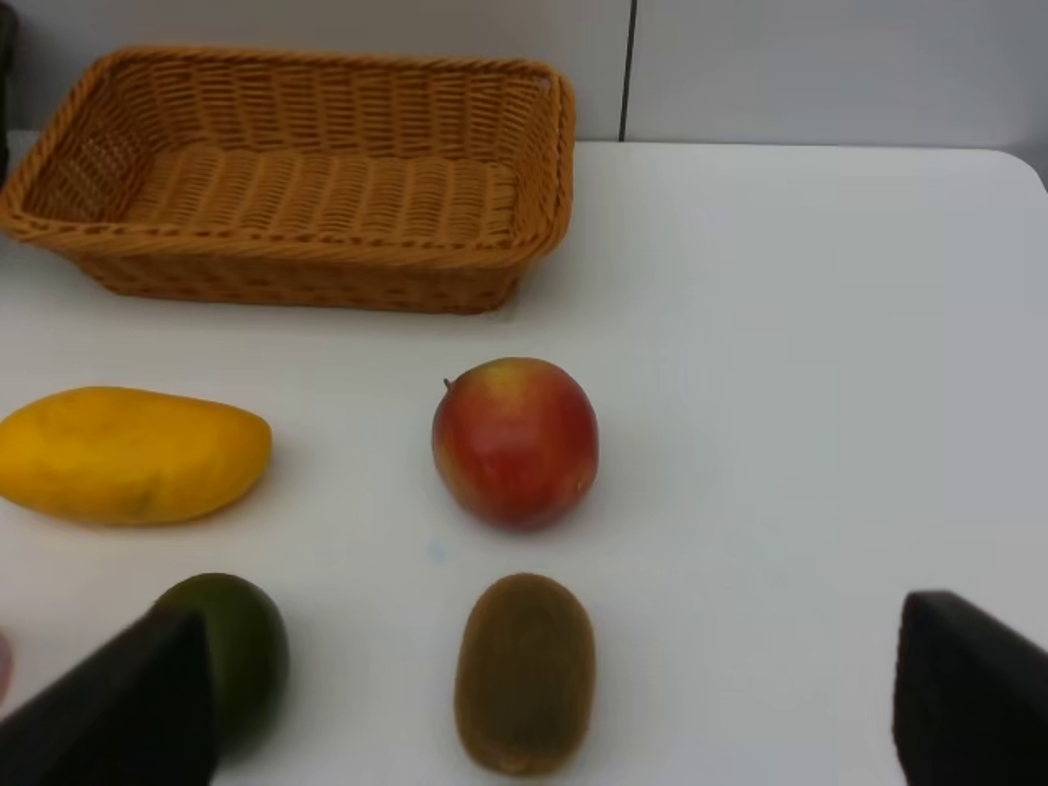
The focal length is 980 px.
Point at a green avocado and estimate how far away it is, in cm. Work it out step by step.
Position in the image: (230, 655)
Edge pixels: (198, 575), (265, 712)
Size in pixels = √((265 − 198)² + (712 − 575)²) = 153 px
Actual size ≈ 5.9 cm
Distance = focal length × actual size ÷ size in pixels = 980 × 5.9 ÷ 153 = 37.8 cm
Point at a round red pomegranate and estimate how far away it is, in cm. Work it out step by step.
Position in the image: (516, 444)
Edge pixels: (515, 357), (515, 529)
Size in pixels = 529 − 357 = 172 px
Actual size ≈ 7.6 cm
Distance = focal length × actual size ÷ size in pixels = 980 × 7.6 ÷ 172 = 43.3 cm
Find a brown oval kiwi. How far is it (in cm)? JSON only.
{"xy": [524, 672], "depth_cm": 36.8}
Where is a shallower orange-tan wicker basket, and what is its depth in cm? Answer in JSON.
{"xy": [313, 272], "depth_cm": 52.3}
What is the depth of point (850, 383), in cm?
52.7
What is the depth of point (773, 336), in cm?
55.3
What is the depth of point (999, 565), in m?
0.447
